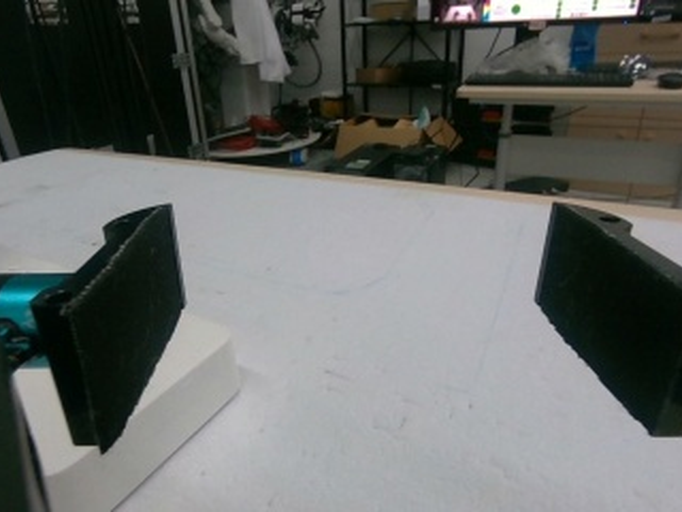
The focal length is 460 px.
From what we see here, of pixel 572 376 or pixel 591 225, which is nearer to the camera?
pixel 591 225

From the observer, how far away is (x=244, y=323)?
0.26 meters

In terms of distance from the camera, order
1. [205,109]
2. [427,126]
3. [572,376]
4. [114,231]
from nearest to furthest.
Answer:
[114,231]
[572,376]
[427,126]
[205,109]

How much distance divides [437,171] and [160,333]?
191.6 cm

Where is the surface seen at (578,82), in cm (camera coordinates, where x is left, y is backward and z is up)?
(-65.4, -129.5, 47.9)

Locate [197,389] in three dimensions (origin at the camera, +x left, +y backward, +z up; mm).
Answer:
(57, -180, -52)

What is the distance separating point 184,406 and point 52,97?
165.2cm

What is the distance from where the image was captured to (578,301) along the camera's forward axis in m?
0.10

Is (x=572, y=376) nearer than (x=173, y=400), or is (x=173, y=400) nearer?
(x=173, y=400)

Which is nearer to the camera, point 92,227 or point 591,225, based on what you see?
point 591,225

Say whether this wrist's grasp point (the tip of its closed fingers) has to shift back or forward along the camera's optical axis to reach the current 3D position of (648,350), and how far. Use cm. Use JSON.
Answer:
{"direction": "back", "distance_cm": 3.7}

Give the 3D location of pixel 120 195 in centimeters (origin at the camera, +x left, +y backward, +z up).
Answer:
(22.9, -47.1, 6.3)

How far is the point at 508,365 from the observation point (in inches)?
8.66

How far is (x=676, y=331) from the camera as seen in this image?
7.0 cm

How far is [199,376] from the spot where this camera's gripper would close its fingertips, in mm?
100

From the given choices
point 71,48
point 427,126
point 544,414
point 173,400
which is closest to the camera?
point 173,400

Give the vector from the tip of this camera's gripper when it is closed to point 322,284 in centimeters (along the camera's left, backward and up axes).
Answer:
(1.6, -17.9, -1.2)

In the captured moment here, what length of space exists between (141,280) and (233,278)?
0.22 metres

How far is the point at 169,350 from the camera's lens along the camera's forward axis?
0.615 ft

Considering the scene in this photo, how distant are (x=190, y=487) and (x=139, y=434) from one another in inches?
1.08

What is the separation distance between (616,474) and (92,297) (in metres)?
0.18

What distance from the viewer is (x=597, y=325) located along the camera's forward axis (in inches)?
3.50

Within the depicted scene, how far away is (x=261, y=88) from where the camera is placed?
3.14 meters

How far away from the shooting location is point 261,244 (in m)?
0.35

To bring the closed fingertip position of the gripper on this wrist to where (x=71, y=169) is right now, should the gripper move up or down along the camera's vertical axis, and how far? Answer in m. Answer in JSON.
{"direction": "up", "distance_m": 0.116}

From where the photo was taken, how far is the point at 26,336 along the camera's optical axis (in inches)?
2.84

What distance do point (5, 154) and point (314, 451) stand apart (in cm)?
175.1
